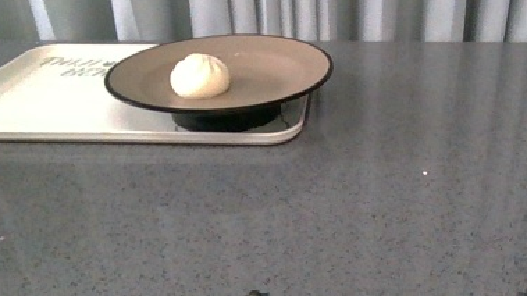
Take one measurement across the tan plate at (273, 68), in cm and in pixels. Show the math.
Physical size ~ 22.0 cm
Edges: (105, 83), (331, 66)
Apparent size = sqrt((331 - 105)**2 + (83 - 66)**2) = 227 px
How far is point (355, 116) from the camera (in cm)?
58.3
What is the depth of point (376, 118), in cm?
58.0
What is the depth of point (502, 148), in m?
0.52
